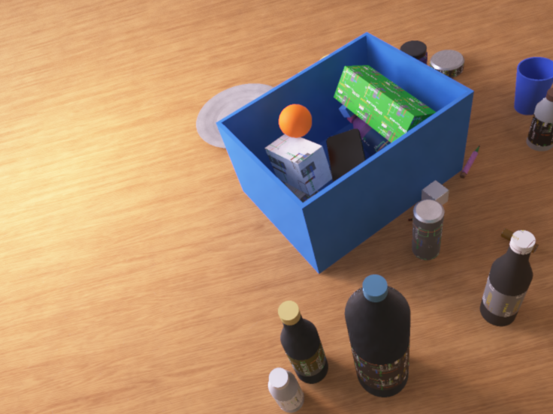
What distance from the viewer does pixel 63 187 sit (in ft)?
4.218

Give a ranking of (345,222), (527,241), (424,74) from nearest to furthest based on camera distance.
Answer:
(527,241)
(345,222)
(424,74)

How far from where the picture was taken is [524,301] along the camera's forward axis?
85.2cm

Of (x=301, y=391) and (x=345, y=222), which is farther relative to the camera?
(x=345, y=222)

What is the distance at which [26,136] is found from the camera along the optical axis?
4.790ft

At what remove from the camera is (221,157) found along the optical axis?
123.5cm

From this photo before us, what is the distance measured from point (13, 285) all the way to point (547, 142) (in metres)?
1.227

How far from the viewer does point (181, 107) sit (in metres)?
1.394

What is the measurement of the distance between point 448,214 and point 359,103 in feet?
0.965

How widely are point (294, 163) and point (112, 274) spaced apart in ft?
1.592

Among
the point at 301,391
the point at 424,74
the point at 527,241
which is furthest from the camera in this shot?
the point at 424,74

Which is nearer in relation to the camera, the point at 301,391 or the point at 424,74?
the point at 301,391

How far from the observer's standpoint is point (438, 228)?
2.809ft

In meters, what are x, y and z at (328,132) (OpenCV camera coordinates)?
(0.129, -0.184, 1.185)

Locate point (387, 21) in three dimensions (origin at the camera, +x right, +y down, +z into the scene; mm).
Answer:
(336, -563, 1452)

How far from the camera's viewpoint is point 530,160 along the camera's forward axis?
3.397 ft

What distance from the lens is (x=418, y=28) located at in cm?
139.8

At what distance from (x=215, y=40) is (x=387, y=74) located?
715 millimetres

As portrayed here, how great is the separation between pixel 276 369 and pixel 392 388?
0.189 m

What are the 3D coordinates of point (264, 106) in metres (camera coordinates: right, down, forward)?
(-0.024, -0.213, 1.016)

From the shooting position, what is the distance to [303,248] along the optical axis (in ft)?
3.130

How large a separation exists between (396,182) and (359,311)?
1.240 feet

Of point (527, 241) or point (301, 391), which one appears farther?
point (301, 391)
